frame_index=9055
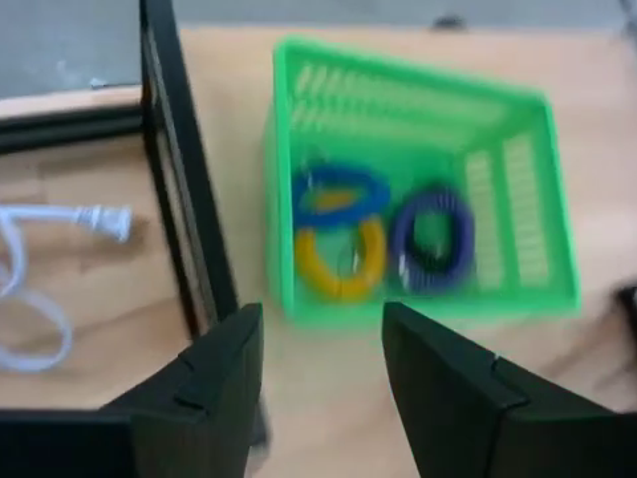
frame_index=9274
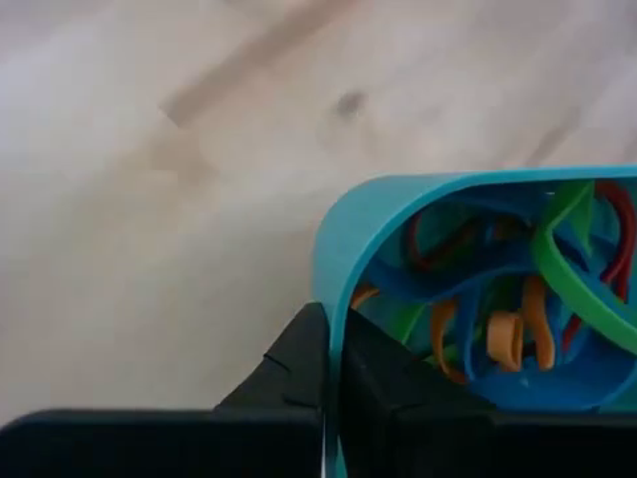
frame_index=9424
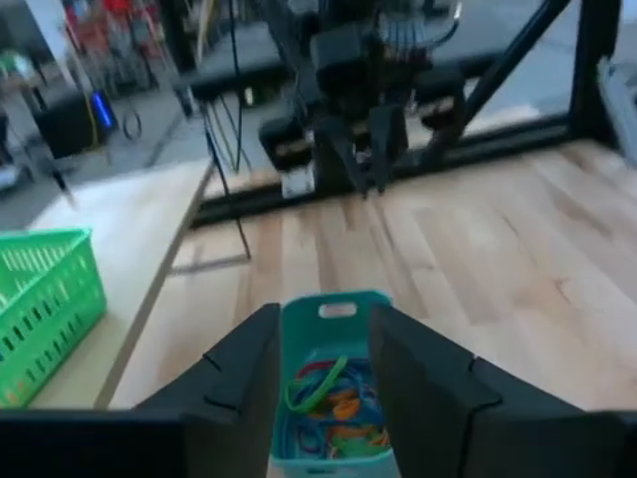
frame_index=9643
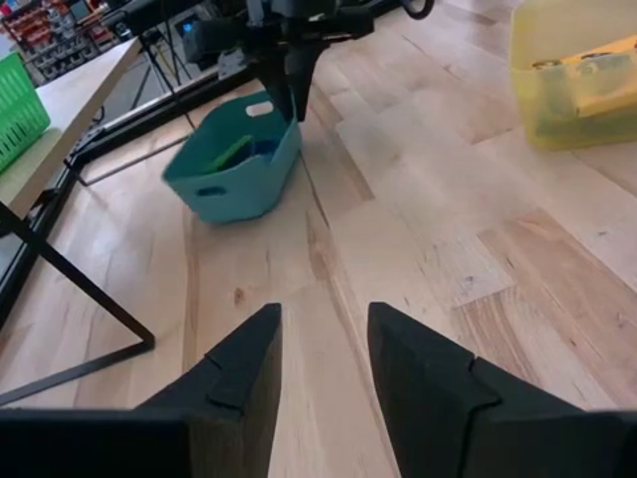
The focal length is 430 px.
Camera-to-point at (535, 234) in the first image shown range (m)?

0.235

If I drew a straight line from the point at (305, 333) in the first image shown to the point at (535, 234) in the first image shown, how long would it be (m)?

0.198

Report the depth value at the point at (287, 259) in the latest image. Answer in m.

0.338

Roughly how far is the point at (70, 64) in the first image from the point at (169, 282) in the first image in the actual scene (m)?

1.078

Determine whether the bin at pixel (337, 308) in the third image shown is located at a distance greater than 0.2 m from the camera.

Yes

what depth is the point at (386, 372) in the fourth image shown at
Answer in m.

0.092

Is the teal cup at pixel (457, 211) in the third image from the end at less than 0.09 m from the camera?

No

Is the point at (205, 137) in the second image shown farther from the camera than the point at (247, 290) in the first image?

No

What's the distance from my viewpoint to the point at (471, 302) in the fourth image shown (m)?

0.252

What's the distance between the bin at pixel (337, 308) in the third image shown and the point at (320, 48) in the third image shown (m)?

0.230

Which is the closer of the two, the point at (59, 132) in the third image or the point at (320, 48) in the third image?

point at (320, 48) in the third image

